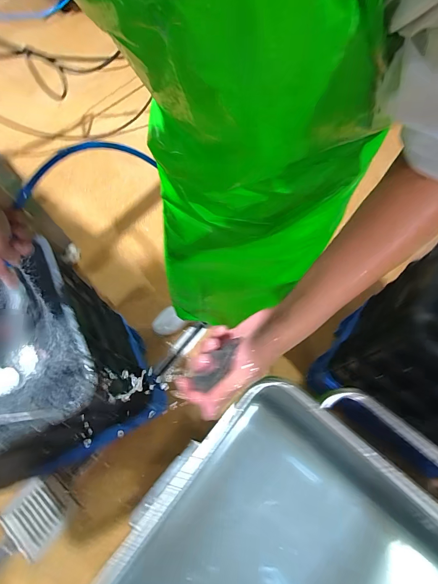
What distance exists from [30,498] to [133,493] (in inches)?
13.08

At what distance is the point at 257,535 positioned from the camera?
0.767 m

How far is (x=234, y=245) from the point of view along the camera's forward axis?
2.057ft

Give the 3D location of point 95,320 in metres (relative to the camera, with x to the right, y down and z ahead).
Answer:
(-0.279, 0.064, 0.675)

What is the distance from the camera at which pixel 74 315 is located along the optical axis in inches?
20.46

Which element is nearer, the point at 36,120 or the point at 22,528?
the point at 22,528

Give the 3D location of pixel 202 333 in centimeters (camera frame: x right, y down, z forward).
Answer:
(-6.9, 16.5, 122.0)

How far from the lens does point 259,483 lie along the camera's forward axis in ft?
2.665

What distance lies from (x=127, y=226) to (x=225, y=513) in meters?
1.197

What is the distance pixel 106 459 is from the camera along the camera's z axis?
3.494ft

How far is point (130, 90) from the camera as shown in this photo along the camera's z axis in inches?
70.51

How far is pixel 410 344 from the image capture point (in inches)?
22.59

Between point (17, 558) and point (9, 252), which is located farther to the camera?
point (17, 558)

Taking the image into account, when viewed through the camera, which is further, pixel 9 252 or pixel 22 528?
pixel 22 528

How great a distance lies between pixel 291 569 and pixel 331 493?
19.5 cm

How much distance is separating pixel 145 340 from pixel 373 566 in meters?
0.947

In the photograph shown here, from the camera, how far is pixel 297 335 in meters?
0.316

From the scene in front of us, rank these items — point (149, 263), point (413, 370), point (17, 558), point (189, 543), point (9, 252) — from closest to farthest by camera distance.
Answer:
point (9, 252), point (413, 370), point (189, 543), point (17, 558), point (149, 263)

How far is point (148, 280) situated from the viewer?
4.405 feet

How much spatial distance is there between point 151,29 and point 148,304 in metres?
1.163

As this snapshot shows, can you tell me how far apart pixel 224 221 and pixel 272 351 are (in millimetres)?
310

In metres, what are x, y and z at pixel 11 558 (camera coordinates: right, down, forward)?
(-0.636, 0.811, 0.935)

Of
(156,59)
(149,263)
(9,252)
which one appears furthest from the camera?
(149,263)
